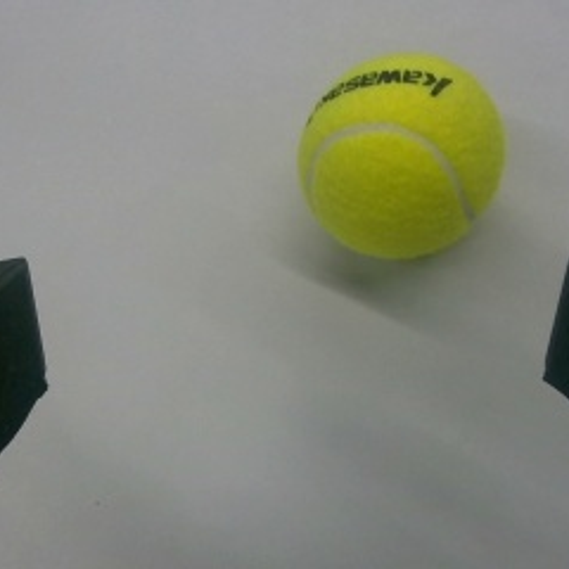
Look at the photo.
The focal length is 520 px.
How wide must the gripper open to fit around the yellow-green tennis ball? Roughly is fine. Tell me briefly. The real width of the yellow-green tennis ball is roughly 6 cm.
